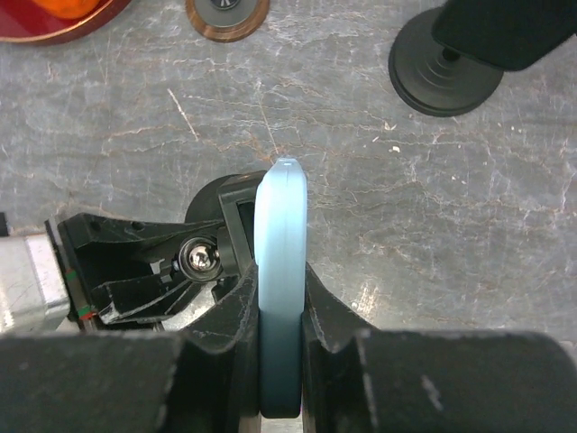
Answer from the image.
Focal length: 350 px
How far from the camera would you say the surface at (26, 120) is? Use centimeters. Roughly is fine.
About 40 cm.
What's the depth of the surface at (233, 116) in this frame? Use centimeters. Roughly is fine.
Its depth is about 38 cm.
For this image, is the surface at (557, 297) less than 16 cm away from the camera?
no
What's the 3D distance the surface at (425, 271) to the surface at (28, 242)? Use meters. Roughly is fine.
Estimated: 0.32 m.
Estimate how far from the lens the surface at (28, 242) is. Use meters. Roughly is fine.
Somewhere near 0.16 m.
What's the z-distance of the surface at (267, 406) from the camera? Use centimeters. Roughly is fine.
Somewhere near 9 cm.
